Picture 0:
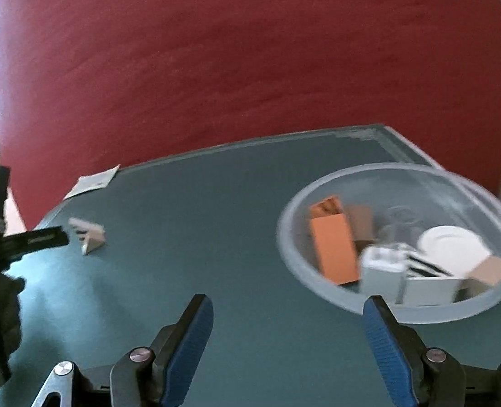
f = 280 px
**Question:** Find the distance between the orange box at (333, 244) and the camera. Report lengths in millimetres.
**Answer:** Around 213 millimeters.

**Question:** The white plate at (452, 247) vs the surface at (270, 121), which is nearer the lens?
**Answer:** The white plate at (452, 247).

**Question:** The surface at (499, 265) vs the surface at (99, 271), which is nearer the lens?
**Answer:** The surface at (499, 265).

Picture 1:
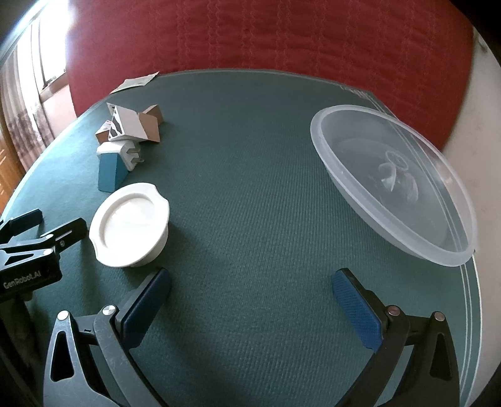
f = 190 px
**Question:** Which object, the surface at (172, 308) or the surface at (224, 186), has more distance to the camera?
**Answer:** The surface at (224, 186).

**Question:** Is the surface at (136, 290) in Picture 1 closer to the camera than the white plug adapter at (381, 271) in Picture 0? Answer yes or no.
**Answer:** Yes.

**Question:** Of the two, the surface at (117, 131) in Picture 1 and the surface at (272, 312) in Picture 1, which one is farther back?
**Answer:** The surface at (117, 131) in Picture 1.

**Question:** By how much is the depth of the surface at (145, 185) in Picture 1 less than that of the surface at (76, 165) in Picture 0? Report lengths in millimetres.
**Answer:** 570 millimeters.

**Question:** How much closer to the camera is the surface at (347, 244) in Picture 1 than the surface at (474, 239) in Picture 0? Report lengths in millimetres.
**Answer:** 53 millimeters.

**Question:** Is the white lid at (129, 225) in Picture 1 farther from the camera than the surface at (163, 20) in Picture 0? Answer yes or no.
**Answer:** No.

